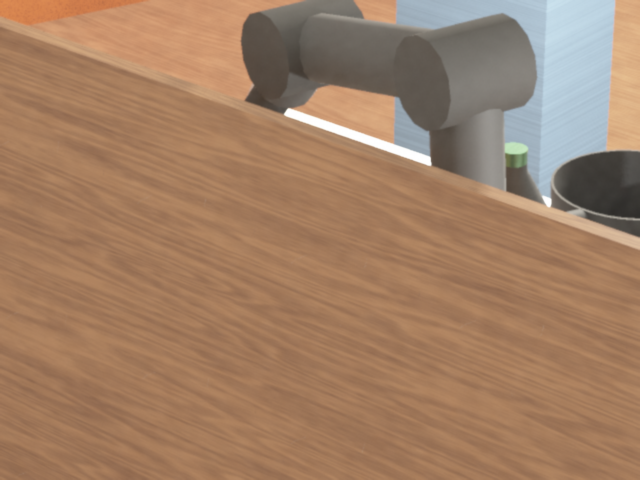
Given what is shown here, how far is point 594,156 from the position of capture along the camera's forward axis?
3.287 m

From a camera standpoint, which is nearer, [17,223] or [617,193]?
[17,223]

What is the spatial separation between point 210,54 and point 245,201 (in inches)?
128.77

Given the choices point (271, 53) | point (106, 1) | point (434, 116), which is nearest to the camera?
point (434, 116)

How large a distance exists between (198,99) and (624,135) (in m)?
2.969

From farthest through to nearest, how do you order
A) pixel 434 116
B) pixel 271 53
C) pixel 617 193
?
pixel 617 193
pixel 271 53
pixel 434 116

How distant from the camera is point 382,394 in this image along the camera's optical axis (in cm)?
261.9

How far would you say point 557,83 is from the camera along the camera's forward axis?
161.81 inches

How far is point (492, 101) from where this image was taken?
2518mm

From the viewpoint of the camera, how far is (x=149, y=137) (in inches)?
106.72

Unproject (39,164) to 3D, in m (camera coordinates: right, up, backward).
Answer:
(-0.304, 0.082, -2.842)

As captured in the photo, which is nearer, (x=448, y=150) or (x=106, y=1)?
(x=448, y=150)

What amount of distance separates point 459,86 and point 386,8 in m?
3.684

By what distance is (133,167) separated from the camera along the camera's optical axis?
274.3 cm

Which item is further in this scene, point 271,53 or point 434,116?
point 271,53

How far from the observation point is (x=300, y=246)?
262.1 cm

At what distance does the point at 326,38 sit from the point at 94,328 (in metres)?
0.438

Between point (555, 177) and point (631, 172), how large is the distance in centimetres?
12.4

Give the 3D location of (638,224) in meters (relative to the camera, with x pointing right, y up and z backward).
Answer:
(0.379, 0.018, -3.120)

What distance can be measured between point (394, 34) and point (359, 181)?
168 mm

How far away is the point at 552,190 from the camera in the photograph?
3196 mm

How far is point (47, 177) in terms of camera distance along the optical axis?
2841 millimetres

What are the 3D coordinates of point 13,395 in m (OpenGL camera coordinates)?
(-0.353, -0.179, -3.018)
